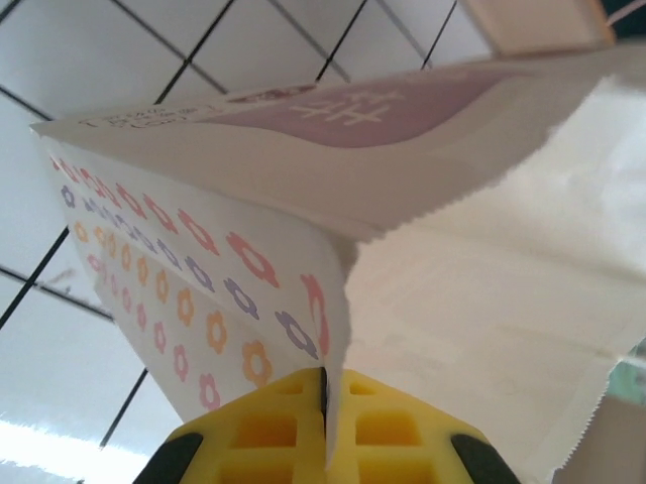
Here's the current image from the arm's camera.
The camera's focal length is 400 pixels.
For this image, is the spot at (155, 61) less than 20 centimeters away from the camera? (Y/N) N
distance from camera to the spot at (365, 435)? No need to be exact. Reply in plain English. It's about 7 centimeters away.
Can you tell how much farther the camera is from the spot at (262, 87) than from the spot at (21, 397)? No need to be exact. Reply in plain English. The gap is 9 centimeters.
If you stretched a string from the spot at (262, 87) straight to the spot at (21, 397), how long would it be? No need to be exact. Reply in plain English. It's about 30 centimeters.
